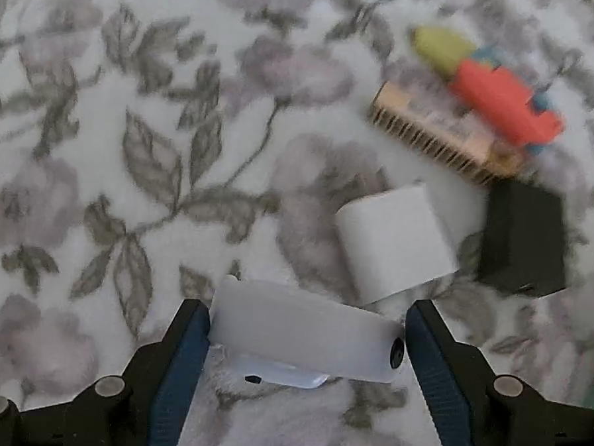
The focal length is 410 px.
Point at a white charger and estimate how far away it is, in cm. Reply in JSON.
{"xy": [395, 252], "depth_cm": 16.3}
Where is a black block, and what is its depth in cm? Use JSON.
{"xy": [524, 238], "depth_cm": 16.9}
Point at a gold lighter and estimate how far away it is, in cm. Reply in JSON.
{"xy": [438, 132], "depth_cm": 19.2}
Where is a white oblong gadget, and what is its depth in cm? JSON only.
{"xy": [306, 331], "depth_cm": 9.9}
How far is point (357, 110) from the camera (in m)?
0.213
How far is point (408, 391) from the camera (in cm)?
16.8
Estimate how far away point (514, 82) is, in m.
0.209
